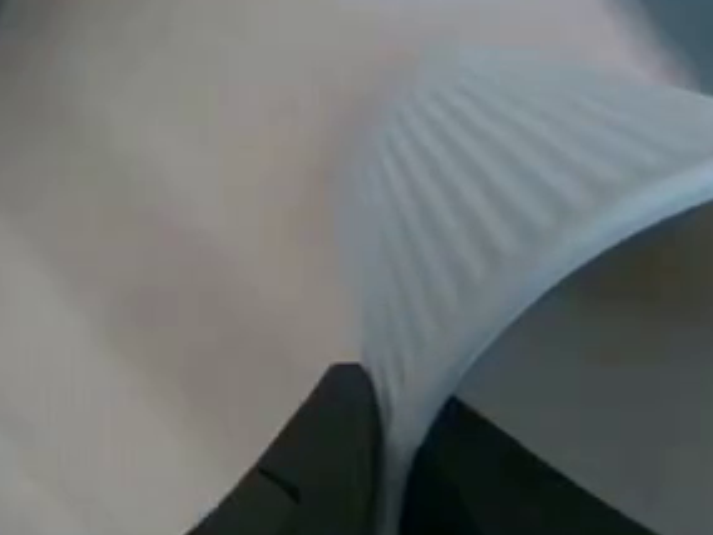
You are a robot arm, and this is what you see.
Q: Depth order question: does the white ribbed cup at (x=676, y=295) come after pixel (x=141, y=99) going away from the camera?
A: No
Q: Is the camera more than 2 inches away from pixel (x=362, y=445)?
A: Yes
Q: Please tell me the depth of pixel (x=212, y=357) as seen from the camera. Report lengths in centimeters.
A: Approx. 22.9 centimeters
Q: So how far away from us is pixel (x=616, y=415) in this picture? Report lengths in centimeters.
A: Approx. 15.2 centimeters
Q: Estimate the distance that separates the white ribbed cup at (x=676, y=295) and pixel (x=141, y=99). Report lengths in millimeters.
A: Approx. 139 millimeters
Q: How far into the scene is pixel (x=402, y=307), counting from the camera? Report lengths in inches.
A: Approx. 3.9 inches
